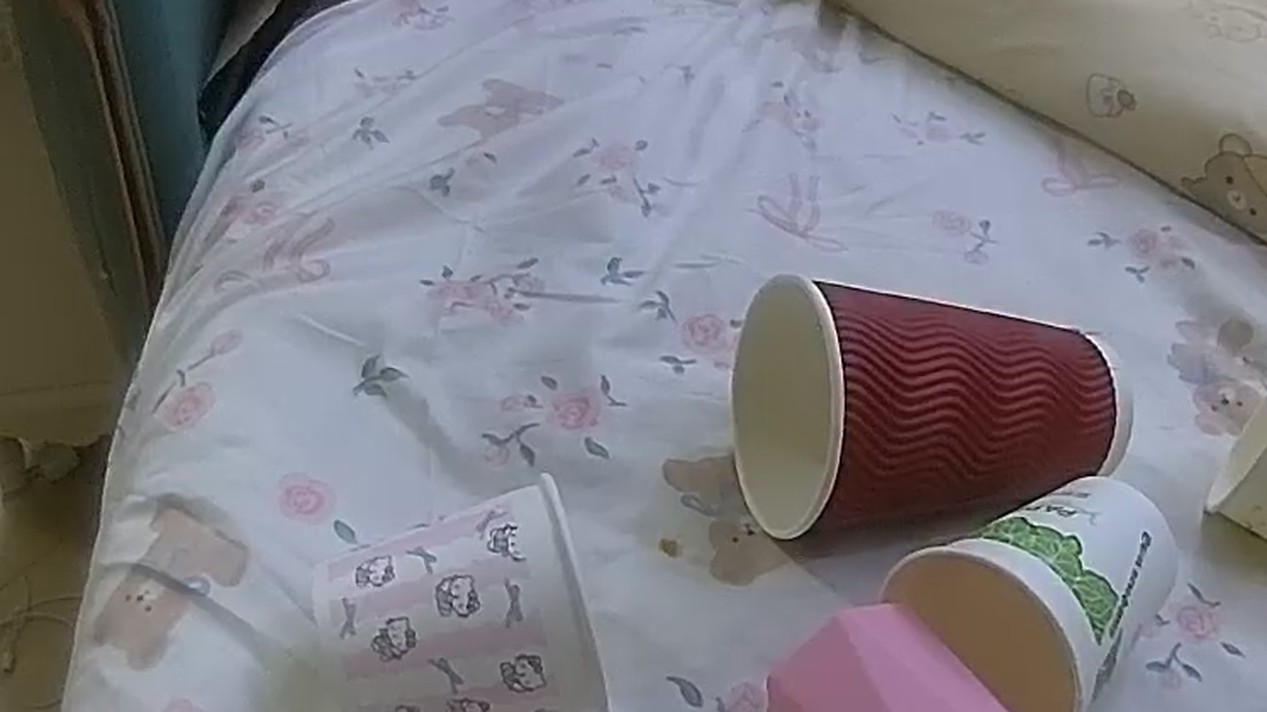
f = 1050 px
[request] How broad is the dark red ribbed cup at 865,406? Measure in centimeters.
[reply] 7 centimeters
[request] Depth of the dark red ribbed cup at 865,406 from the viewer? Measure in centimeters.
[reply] 31 centimeters
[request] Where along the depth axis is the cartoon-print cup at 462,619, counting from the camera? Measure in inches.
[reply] 10 inches
